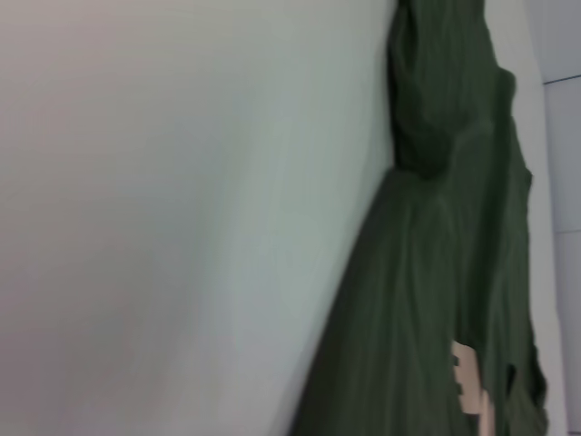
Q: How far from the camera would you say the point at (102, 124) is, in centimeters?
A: 15 cm
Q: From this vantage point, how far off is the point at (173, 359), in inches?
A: 6 in
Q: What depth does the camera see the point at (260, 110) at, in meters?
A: 0.22 m
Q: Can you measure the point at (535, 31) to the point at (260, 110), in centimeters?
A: 116 cm
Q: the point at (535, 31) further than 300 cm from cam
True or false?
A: false
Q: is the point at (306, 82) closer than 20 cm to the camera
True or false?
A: false
